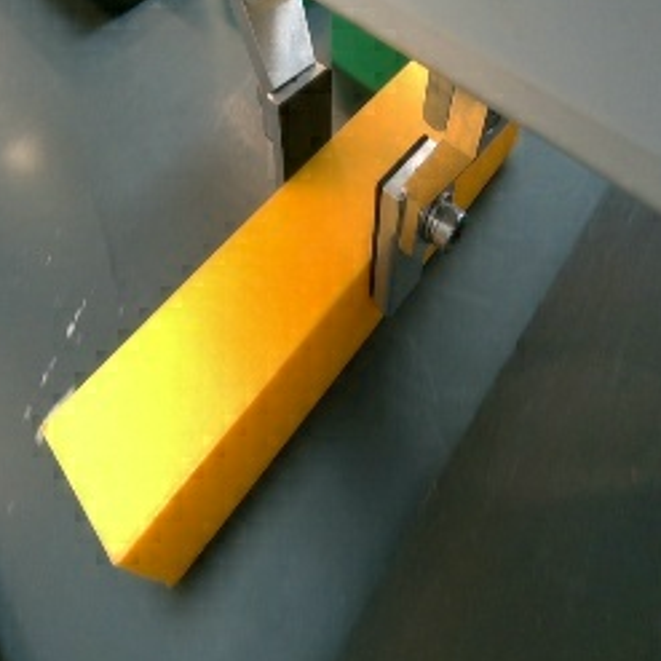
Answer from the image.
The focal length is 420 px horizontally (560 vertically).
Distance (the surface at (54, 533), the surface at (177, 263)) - 0.09 m
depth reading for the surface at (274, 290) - 0.12 m
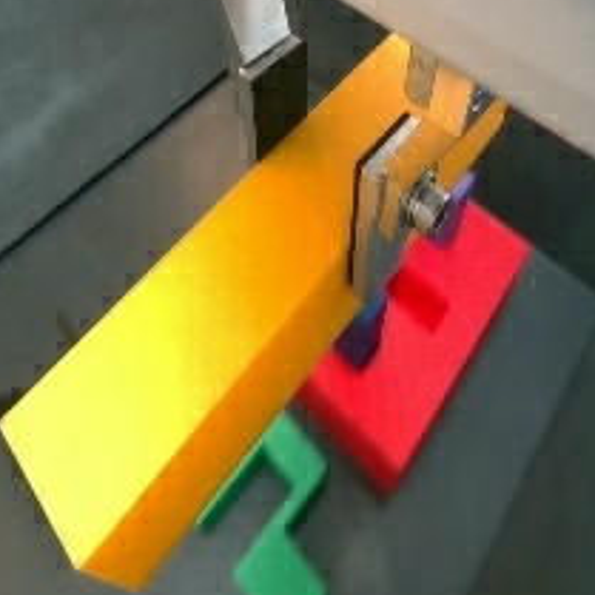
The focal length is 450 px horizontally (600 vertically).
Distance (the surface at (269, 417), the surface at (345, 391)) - 0.23 m
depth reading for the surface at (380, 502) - 0.39 m
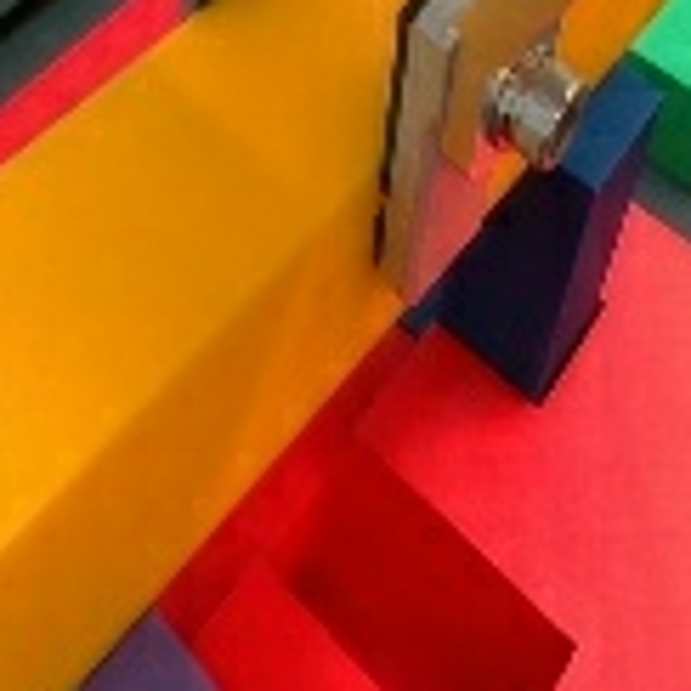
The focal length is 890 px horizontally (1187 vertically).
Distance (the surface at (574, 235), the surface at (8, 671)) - 0.13 m
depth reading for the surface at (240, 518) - 0.21 m
